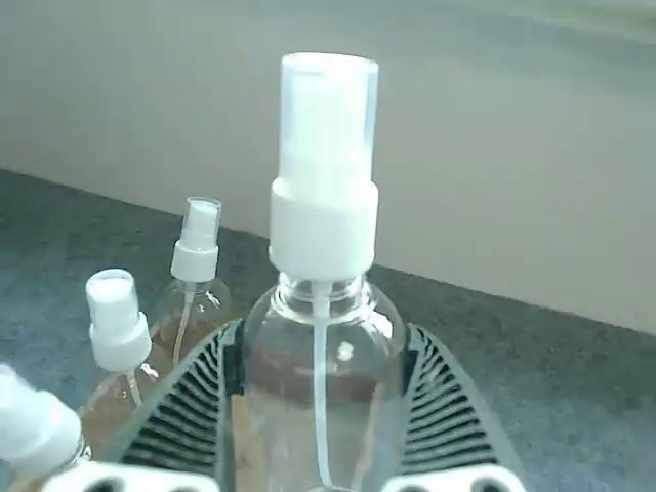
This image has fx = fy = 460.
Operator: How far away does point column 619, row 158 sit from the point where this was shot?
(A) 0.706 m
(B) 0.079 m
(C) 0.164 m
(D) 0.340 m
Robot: (D)
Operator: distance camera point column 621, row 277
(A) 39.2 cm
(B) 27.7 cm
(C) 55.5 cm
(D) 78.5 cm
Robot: (A)
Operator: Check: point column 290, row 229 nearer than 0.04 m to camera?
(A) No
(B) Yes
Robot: (A)
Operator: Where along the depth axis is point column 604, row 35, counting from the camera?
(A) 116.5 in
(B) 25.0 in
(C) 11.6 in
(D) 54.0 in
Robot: (C)
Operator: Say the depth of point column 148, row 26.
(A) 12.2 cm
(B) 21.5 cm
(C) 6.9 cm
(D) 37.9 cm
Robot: (D)
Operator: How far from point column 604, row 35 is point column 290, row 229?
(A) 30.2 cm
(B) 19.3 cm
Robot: (A)
